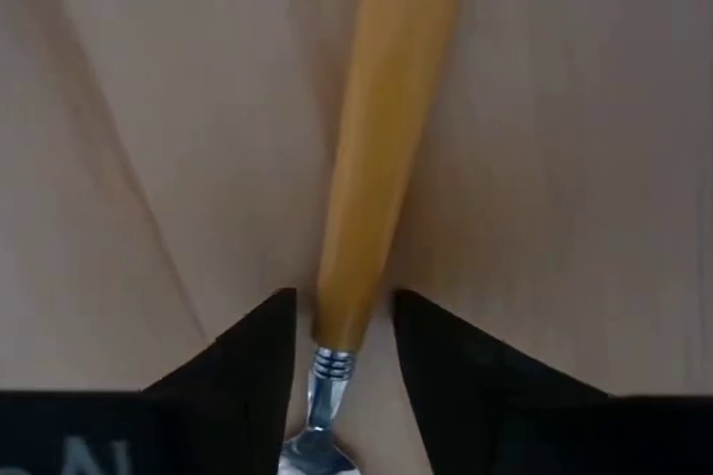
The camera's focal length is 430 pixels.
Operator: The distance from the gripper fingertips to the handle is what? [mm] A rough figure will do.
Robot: 67
